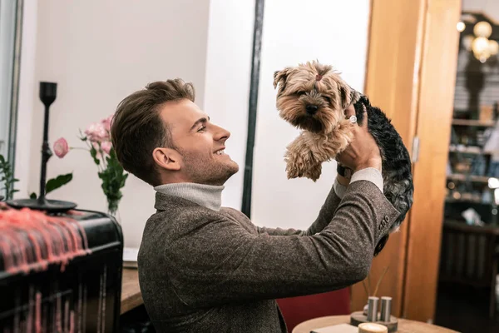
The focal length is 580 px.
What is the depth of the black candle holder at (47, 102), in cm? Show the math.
Edges: (55, 82), (19, 208)
Physical span ≈ 24.0 cm
Apparent span = √((55 - 19)² + (208 - 82)²) = 131 px
Distance from the camera = focal length · physical span / apparent span = 580 · 24.0 / 131 = 106.3 cm
